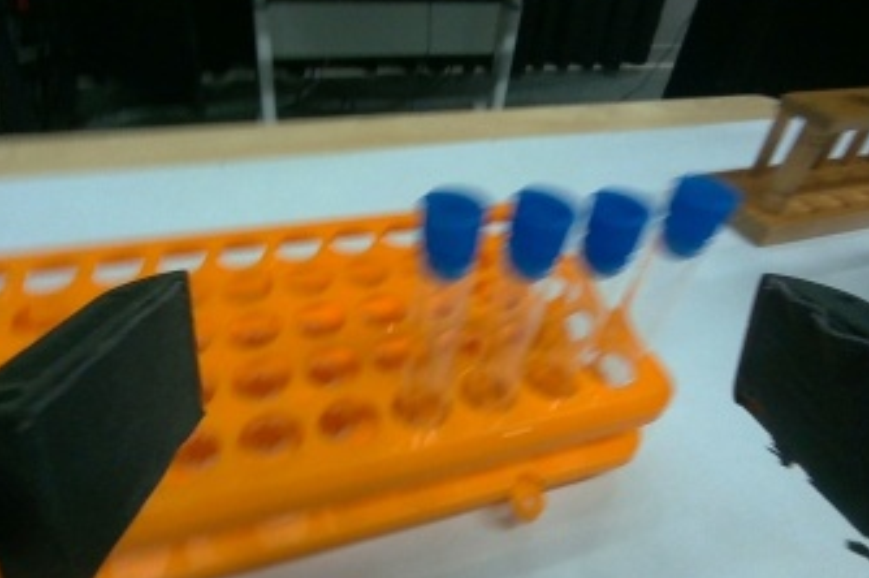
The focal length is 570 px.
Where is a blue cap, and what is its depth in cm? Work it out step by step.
Position in the image: (617, 214)
Opposite edges: (604, 275), (623, 194)
Span in the image = √((623 - 604)² + (275 - 194)²) = 83 px
Actual span ≈ 2.2 cm
Depth = focal length × actual span / span in the image = 570 × 2.2 / 83 = 15.1 cm
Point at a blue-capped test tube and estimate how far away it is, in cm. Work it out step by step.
Position in the image: (448, 206)
Opposite edges: (413, 304), (467, 312)
Span in the image = √((467 - 413)² + (312 - 304)²) = 55 px
Actual span ≈ 1.4 cm
Depth = focal length × actual span / span in the image = 570 × 1.4 / 55 = 14.5 cm
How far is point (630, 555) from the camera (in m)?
0.191
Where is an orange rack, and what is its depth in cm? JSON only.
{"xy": [305, 472], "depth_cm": 15.2}
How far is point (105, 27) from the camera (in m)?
1.599
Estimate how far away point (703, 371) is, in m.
0.262
